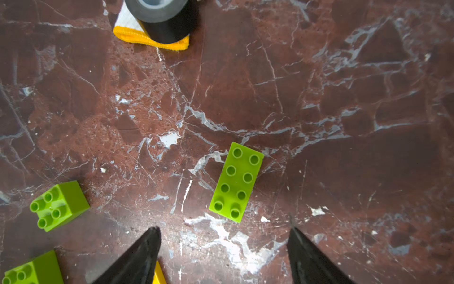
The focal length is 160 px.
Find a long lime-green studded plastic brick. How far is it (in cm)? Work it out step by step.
Pixel: (243, 162)
Endpoints: (224, 216), (248, 148)
Apparent size = √((248 - 224)² + (216 - 148)²) = 72 px
Real size ≈ 6.3 cm
Depth = focal length · real size / apparent size = 160 · 6.3 / 72 = 14.0 cm
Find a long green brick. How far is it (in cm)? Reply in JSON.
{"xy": [40, 271], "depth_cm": 15.5}
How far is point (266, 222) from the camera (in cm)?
15.5
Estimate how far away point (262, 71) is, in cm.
15.9
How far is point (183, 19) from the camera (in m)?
0.14
